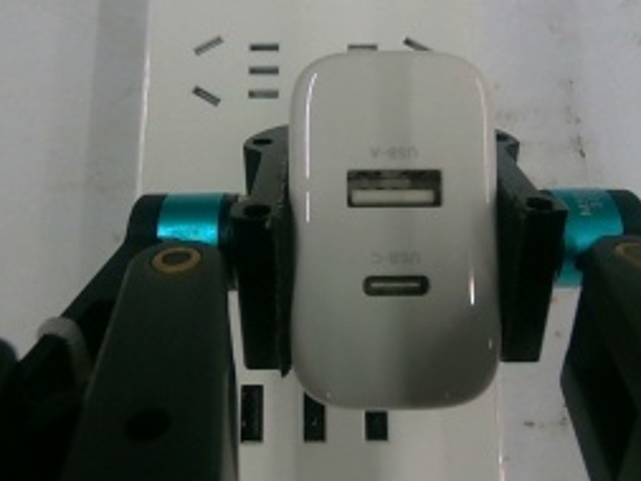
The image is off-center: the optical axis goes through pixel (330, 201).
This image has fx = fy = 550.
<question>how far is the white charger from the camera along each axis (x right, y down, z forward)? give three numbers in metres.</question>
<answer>[0.010, -0.010, 0.091]</answer>
